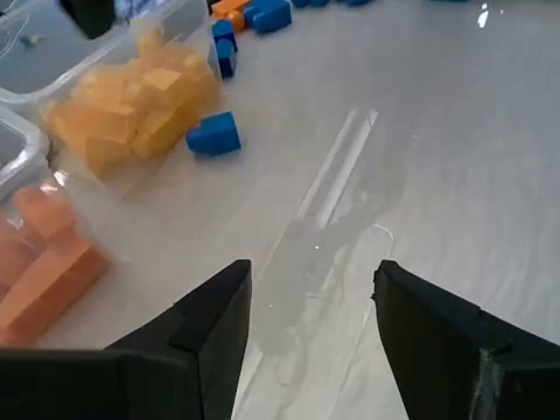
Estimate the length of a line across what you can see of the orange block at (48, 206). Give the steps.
Actual size ≈ 3.8 cm
Opposite edges: (24, 220), (64, 198)
Apparent size = √((64 - 24)² + (220 - 198)²) = 46 px
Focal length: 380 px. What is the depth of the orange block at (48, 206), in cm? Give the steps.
Depth = focal length × actual size / apparent size = 380 × 3.8 / 46 = 31.4 cm
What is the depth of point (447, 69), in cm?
46.6
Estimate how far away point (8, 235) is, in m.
0.276
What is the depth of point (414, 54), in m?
0.494
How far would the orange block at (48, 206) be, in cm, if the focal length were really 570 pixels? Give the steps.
Depth = focal length × actual size / apparent size = 570 × 3.8 / 46 = 47.1 cm
